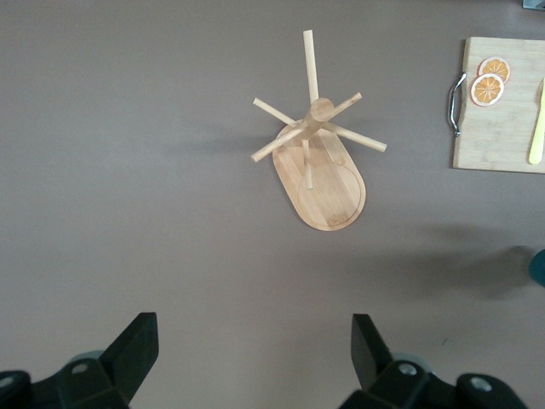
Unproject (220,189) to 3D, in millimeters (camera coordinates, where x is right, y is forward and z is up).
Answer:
(-104, 627, 35)

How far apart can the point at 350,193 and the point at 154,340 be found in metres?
0.52

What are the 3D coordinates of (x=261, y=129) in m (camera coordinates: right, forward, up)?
(-0.025, 0.618, 0.146)

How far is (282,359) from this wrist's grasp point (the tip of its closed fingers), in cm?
55.7

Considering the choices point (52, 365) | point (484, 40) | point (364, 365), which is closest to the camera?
point (364, 365)

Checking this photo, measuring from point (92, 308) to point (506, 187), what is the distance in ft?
2.77

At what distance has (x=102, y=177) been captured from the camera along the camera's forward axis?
620mm

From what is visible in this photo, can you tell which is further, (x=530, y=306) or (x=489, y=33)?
(x=530, y=306)

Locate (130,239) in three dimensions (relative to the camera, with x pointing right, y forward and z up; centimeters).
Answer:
(-27.8, 63.3, -6.1)

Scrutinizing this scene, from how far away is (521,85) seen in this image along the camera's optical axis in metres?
0.61

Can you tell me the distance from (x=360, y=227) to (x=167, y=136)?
406 millimetres

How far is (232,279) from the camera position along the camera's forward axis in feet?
2.12

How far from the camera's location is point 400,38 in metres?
0.61

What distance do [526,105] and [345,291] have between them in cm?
48.8

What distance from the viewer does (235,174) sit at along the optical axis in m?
0.62

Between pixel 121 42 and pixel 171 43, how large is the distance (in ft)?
0.30

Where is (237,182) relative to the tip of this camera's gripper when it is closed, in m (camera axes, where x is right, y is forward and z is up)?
(-0.062, 0.462, 0.110)

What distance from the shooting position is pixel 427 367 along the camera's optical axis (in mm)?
673

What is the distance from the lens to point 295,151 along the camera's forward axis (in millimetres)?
613

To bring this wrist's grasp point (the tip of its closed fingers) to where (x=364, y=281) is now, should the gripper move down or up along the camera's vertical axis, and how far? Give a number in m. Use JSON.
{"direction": "down", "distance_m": 0.083}

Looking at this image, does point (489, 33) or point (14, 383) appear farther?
point (489, 33)

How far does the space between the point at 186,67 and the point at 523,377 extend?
0.91 metres

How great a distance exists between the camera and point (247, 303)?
0.65 meters

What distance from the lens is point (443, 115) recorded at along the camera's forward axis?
0.62 meters

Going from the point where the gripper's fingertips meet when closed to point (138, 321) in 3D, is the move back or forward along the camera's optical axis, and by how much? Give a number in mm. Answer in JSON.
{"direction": "back", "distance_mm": 25}

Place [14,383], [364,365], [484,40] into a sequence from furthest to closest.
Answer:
[484,40], [364,365], [14,383]

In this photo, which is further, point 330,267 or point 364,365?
point 330,267
